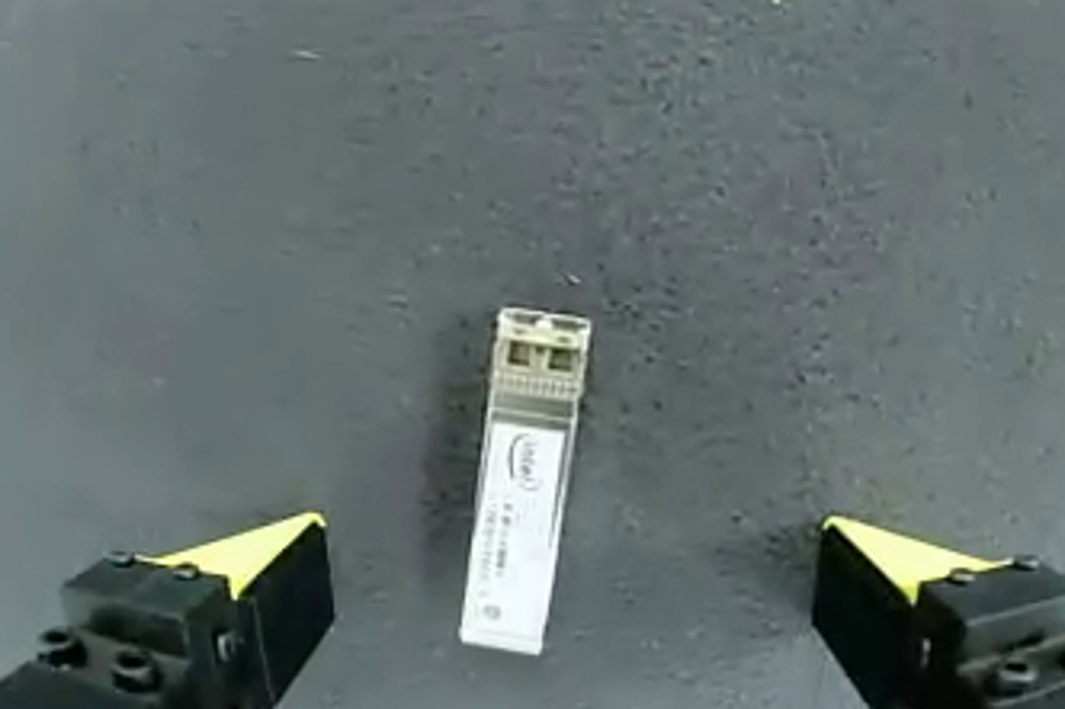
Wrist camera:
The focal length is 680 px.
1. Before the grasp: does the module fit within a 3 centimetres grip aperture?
yes
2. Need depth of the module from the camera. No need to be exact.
10 centimetres
